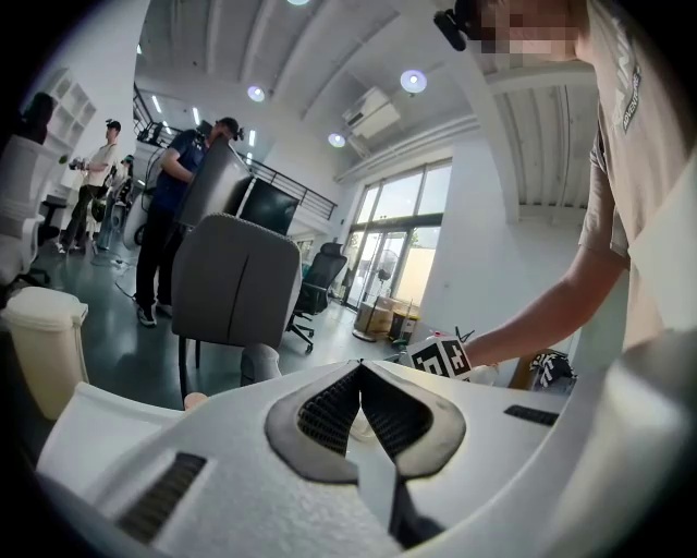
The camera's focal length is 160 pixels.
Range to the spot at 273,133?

4.53 m

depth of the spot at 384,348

2.27 m

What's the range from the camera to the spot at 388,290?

3.68 m

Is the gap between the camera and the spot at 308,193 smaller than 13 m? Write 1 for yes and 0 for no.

1

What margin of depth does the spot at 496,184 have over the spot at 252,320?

1.61 m

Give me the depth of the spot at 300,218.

5.75 m

